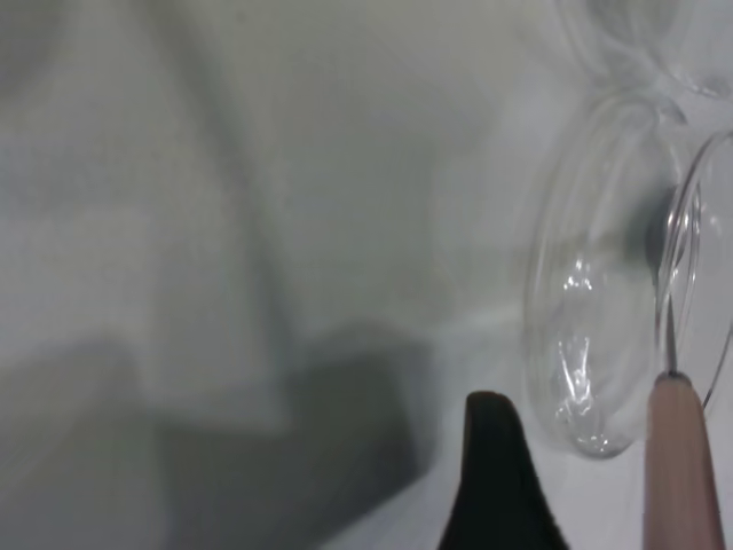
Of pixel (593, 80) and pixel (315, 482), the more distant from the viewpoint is pixel (593, 80).
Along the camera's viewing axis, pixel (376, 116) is 0.11 m out.
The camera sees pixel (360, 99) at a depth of 0.11 m.
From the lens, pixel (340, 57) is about 0.11 m away.
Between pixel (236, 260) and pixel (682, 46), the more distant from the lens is pixel (682, 46).
